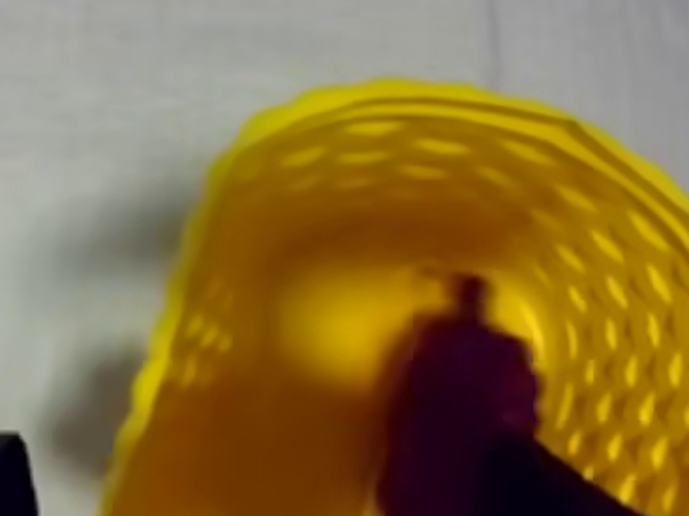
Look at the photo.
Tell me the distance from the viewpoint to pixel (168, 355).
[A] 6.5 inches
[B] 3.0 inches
A

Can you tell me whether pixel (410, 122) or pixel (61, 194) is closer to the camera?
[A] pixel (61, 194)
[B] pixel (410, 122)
B

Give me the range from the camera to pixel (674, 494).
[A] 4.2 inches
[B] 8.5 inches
B

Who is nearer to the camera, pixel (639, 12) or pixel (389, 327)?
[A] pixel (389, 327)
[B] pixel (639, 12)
A

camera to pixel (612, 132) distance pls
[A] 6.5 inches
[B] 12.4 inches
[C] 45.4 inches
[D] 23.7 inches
B

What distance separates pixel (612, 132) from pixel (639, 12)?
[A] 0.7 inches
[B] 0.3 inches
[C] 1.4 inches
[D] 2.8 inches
D

